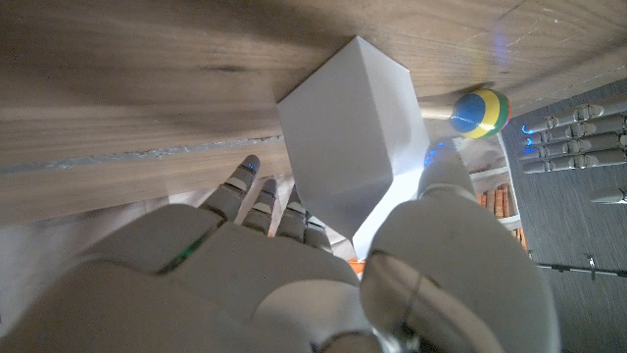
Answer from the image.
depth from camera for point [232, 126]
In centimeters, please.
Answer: About 19.0 cm from the camera.
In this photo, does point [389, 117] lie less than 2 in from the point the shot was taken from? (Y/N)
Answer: N
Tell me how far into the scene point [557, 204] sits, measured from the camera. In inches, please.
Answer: Estimated at 54.1 in.
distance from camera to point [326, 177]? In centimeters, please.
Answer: That's 14.0 cm.
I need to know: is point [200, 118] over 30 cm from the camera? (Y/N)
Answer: N
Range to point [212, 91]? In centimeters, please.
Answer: Roughly 13.4 cm from the viewpoint.
